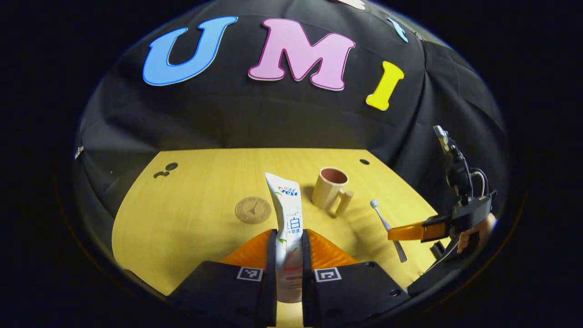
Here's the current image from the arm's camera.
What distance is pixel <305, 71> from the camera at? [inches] I'd say 15.1 inches.
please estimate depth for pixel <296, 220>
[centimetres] Estimated at 13.0 centimetres.
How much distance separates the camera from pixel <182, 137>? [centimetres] That's 44.3 centimetres.
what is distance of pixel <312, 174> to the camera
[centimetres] About 49.0 centimetres.
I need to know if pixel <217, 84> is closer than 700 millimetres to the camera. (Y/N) Y
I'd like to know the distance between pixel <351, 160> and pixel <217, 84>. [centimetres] Roughly 63.2 centimetres in a straight line.
